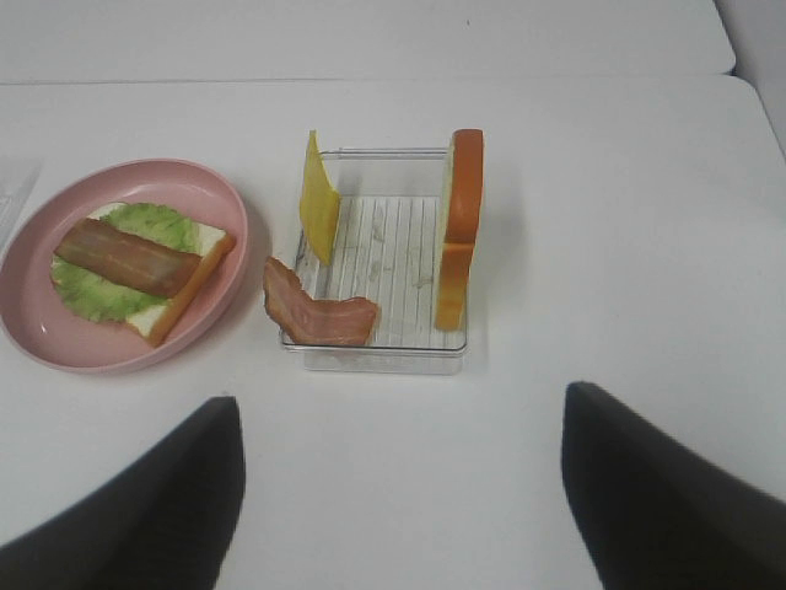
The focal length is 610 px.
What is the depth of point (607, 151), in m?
0.565
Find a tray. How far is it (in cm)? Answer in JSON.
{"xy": [386, 248], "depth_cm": 52.2}
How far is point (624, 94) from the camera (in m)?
0.605
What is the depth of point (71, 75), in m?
0.679
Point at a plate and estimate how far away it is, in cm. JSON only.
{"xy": [64, 341], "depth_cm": 48.6}
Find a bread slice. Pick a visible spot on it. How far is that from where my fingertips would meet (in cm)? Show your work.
Where the fingertips would meet: pixel (393, 431), depth ~ 12.0 cm
Bread slice: pixel (462, 187), depth ~ 38.6 cm
Ahead = object depth - fingertip depth = 38.6 - 12.0 = 26.6 cm
Right of the fingertips ~ 4.4 cm
Down from the fingertips ~ -8.5 cm
Total distance = sqrt(ahead**2 + right**2 + down**2) = sqrt(26.6**2 + 4.4**2 + (-8.5)**2) = 28.3 cm
